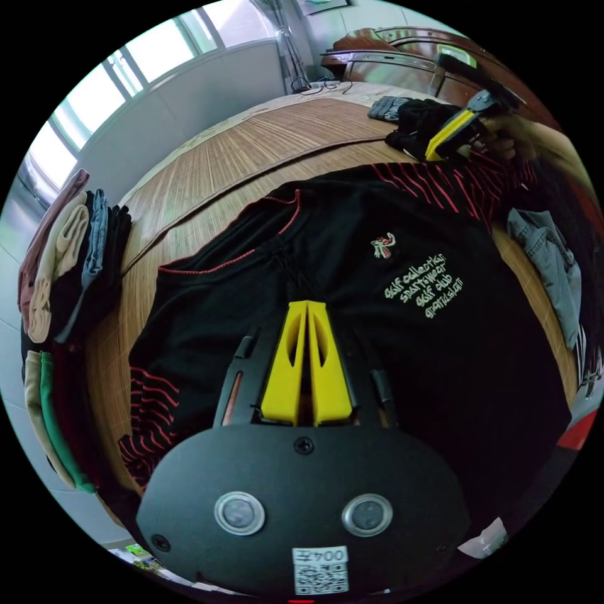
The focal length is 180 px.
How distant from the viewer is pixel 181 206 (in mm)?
326

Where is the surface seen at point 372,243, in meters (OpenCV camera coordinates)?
(0.087, -0.082, 0.211)

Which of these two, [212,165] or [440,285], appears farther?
[212,165]

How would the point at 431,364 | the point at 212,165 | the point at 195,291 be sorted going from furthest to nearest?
1. the point at 212,165
2. the point at 195,291
3. the point at 431,364

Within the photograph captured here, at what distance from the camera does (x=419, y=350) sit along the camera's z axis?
0.164 metres

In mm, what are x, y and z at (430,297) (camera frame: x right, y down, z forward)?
(145, -12, 175)

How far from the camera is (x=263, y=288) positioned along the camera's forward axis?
0.721 ft

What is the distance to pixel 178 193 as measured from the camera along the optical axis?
14.17 inches

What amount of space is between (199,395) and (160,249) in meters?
0.319

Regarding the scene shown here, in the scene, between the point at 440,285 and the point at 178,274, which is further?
the point at 178,274

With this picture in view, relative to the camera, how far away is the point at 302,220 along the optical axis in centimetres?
24.4

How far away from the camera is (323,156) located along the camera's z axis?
29.2cm

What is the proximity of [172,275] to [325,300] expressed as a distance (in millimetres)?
250

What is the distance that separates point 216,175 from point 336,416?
1.723 ft

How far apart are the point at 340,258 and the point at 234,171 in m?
0.355

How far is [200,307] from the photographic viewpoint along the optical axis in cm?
22.3

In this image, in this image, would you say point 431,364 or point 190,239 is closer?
point 431,364

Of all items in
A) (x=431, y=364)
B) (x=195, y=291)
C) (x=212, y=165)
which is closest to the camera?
(x=431, y=364)

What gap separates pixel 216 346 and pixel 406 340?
22.0 cm

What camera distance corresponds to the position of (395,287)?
0.618ft

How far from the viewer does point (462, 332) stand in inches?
6.14

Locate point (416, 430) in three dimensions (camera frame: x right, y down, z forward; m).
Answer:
(0.119, 0.130, 0.141)

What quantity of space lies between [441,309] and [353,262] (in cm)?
12.1
